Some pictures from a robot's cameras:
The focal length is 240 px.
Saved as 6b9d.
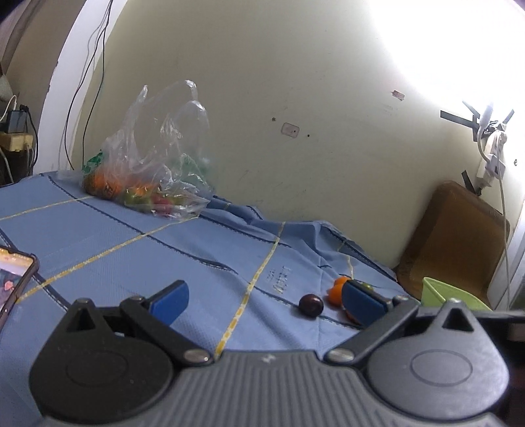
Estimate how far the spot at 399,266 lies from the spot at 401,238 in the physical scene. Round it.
About 7 centimeters
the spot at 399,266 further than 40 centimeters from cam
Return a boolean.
True
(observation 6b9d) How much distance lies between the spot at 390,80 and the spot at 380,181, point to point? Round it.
About 23 centimeters
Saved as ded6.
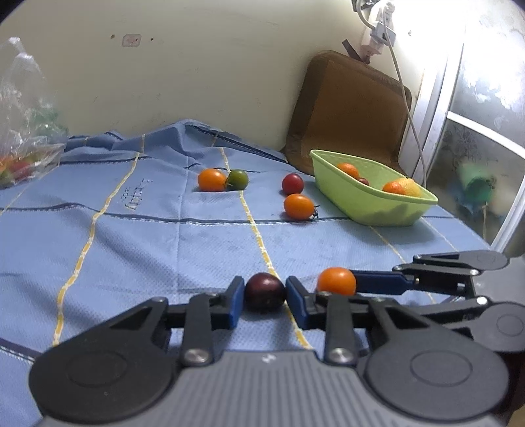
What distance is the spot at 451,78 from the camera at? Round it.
About 47 centimeters
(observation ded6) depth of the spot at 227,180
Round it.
About 29 centimeters
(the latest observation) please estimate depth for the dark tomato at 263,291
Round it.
About 14 centimeters
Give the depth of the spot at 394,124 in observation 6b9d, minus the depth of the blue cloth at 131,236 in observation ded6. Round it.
26 centimeters
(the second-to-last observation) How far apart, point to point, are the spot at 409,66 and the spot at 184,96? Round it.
About 49 centimeters
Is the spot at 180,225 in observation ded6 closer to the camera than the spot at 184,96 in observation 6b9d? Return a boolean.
True
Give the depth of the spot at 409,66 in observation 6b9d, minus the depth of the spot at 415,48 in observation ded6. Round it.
-7 centimeters
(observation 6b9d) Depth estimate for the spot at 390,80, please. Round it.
About 42 centimeters
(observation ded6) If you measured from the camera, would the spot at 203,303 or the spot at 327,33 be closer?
The spot at 203,303
